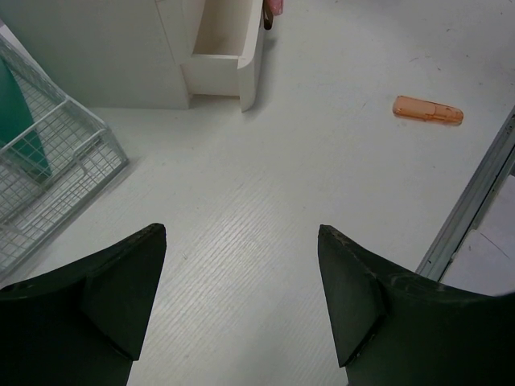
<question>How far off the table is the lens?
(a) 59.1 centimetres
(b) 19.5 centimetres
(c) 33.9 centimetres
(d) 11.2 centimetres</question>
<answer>(c)</answer>
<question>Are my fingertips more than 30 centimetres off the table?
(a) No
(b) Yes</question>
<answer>(a)</answer>
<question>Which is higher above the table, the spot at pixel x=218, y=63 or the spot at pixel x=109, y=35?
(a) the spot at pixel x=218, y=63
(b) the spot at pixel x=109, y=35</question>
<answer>(b)</answer>
